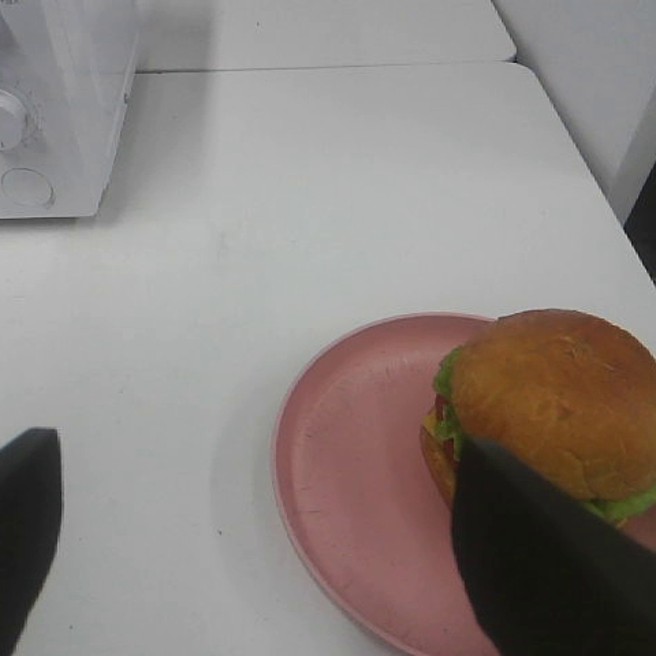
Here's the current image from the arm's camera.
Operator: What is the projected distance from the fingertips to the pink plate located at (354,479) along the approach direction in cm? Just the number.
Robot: 21.7
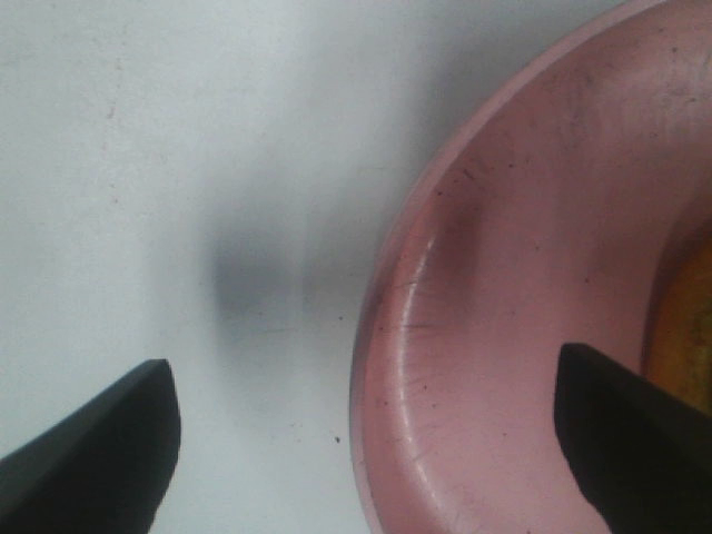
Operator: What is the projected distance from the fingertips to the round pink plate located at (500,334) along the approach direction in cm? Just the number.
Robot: 4.0
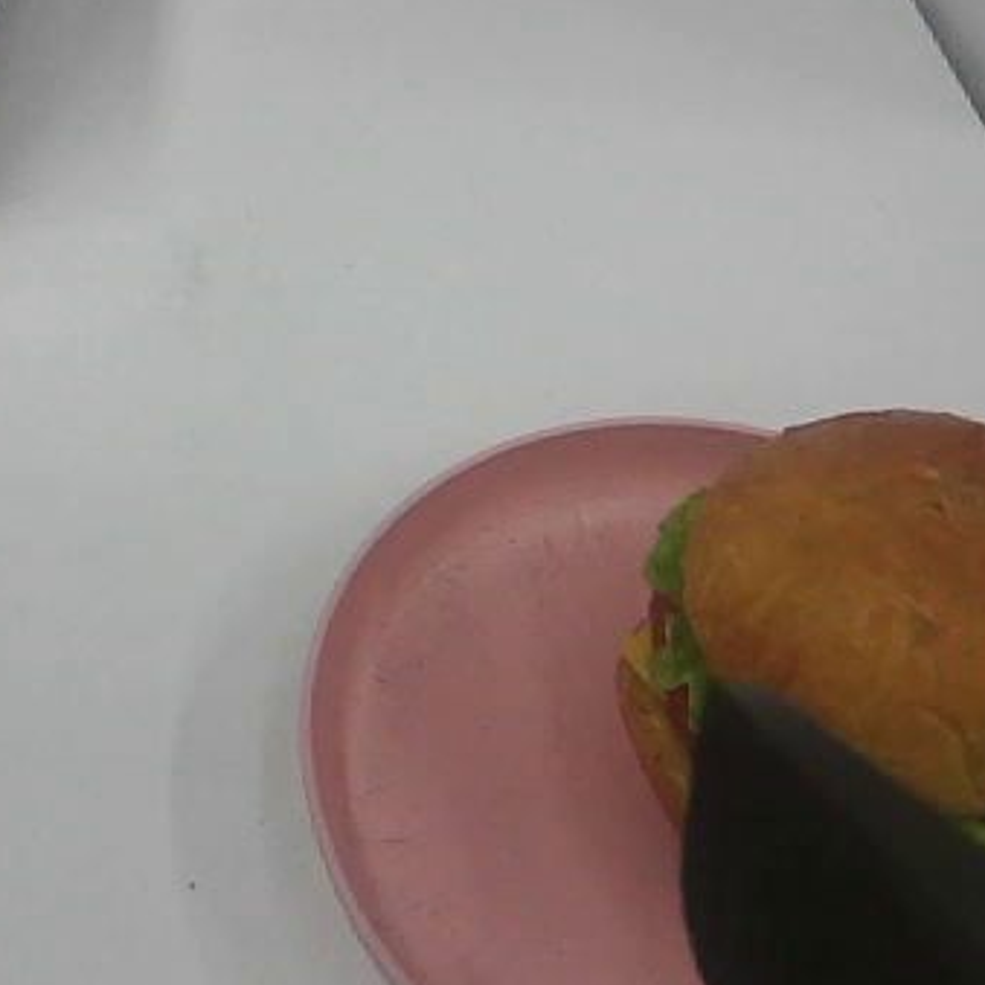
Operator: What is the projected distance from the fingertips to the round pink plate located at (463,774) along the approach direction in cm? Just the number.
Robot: 21.6
